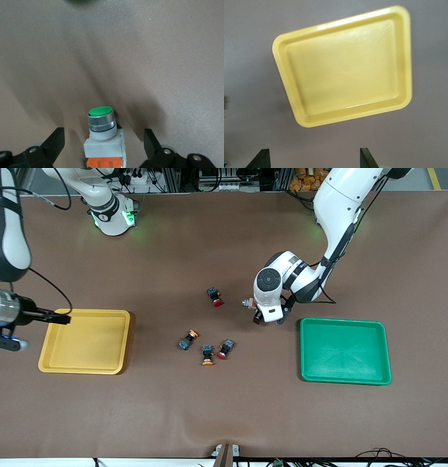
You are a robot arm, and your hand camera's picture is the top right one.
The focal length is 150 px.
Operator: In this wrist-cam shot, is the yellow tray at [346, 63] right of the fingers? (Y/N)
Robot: Y
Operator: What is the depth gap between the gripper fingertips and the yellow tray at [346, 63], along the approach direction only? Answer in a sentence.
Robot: Along the tool axis, the yellow tray at [346, 63] sits beyond the tool tip by 26.2 cm.
